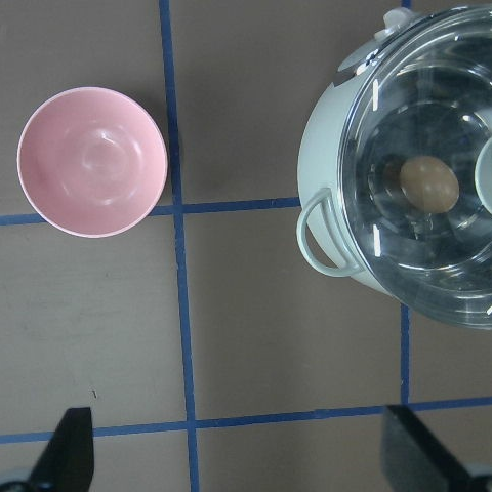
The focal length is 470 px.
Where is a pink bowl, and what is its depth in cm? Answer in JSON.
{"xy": [90, 151], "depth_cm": 46.9}
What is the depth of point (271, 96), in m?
0.478
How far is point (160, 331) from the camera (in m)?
0.507
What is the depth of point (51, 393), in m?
0.512
